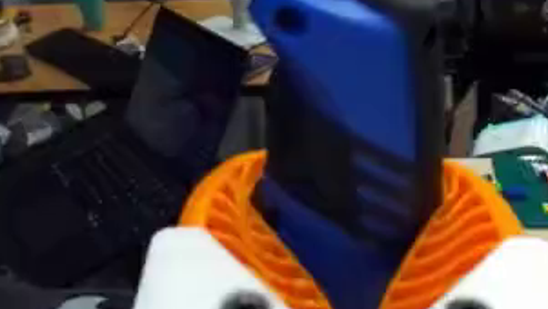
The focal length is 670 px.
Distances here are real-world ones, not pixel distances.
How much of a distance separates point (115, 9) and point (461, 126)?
3.613 ft

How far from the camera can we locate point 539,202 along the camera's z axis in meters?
0.843

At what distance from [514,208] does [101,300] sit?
556 millimetres

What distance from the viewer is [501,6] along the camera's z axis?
7.857 feet

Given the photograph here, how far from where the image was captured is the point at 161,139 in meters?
1.020

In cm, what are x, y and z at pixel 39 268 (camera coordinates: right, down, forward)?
(-29.5, 14.4, 88.2)

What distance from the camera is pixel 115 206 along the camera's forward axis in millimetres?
963

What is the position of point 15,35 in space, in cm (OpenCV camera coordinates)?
(-66.0, -30.9, 177.2)

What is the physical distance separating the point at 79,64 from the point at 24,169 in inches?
21.47

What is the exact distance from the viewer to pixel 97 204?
97.0 centimetres

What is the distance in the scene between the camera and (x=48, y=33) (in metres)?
1.781

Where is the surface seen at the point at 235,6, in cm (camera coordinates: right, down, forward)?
(-9.0, -35.8, 160.9)

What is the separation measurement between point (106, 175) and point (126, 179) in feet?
0.112

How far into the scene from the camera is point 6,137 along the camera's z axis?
9.098ft

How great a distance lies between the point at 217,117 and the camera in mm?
918

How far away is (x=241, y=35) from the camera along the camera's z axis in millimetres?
1621
